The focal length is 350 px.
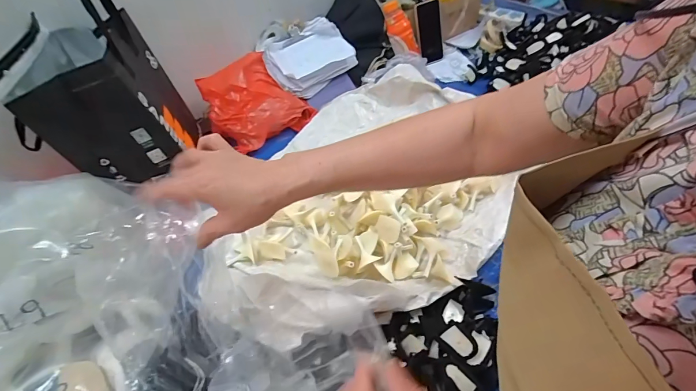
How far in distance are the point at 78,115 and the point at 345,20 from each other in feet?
2.332

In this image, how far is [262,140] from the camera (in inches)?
34.48

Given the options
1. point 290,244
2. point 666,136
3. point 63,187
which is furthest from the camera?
point 290,244

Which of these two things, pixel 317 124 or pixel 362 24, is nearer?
pixel 317 124

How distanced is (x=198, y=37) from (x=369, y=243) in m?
0.914

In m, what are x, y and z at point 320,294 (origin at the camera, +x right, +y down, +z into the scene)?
(-0.036, 0.125, 0.438)

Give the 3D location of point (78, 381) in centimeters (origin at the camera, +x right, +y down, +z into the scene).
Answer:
(-30.9, 21.3, 39.3)

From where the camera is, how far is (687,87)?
0.683 ft

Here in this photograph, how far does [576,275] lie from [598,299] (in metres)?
0.014

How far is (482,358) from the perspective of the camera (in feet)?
1.630

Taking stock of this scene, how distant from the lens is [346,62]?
3.093 feet

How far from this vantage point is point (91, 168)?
626 mm

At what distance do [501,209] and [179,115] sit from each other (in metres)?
0.745

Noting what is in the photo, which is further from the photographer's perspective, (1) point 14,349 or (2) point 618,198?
(1) point 14,349

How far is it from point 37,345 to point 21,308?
0.226ft

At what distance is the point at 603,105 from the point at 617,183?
2.79 inches

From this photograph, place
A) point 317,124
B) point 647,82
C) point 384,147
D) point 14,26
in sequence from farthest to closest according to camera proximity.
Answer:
point 14,26 → point 317,124 → point 384,147 → point 647,82

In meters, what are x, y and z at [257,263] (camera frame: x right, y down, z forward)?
(-0.168, 0.125, 0.645)

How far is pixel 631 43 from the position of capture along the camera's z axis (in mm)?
246

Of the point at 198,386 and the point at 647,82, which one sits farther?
the point at 198,386

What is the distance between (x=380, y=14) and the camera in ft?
3.248

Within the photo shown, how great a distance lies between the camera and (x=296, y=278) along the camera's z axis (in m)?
0.608

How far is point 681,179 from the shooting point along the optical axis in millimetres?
192
